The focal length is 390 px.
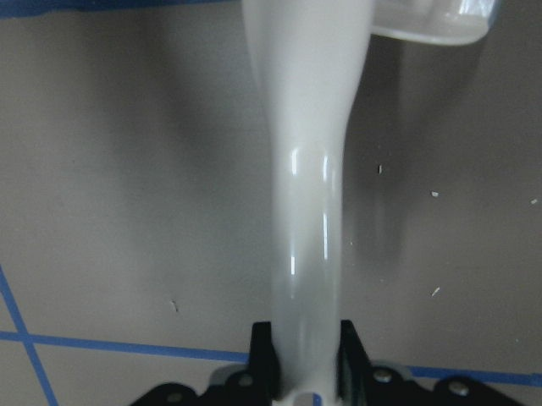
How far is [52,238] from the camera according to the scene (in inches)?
10.67

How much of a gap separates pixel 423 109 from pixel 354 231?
0.077 m

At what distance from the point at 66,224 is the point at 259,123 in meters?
0.152

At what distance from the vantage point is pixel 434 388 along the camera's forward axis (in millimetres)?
112

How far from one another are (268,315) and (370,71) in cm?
16.8

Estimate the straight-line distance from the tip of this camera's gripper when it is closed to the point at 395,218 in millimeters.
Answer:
99

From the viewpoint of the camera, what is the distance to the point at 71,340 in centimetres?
31.2

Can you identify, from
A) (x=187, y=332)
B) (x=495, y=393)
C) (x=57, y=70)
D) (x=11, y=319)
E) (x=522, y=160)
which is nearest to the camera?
(x=495, y=393)

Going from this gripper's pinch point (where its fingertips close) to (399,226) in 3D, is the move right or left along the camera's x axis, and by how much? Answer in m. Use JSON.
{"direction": "right", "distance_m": 0.061}

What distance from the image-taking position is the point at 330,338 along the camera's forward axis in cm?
12.9

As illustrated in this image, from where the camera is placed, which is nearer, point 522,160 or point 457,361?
point 522,160

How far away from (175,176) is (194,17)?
0.088 metres

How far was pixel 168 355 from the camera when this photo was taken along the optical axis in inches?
11.86

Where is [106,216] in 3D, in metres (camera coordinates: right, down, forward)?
(-0.108, 0.008, 0.256)

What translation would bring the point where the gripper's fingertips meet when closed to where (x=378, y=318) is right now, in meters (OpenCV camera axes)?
(0.057, 0.016, 0.095)

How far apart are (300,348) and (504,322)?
17.8cm

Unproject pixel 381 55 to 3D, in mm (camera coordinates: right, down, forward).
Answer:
(53, -72, 189)

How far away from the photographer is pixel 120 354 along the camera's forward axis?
12.20 inches

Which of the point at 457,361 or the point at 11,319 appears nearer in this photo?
the point at 457,361

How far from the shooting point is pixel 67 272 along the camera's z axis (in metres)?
0.282

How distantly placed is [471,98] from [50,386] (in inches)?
15.37

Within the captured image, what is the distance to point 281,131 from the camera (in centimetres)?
11.8

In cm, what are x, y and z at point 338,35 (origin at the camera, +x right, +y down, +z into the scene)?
(1.9, -4.8, 11.2)

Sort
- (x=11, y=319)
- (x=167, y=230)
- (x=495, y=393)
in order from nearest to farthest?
1. (x=495, y=393)
2. (x=167, y=230)
3. (x=11, y=319)

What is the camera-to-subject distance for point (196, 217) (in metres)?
0.245

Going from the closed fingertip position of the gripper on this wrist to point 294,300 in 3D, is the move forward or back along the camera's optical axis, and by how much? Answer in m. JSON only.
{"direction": "back", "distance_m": 0.035}

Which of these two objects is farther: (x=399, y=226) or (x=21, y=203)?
(x=21, y=203)
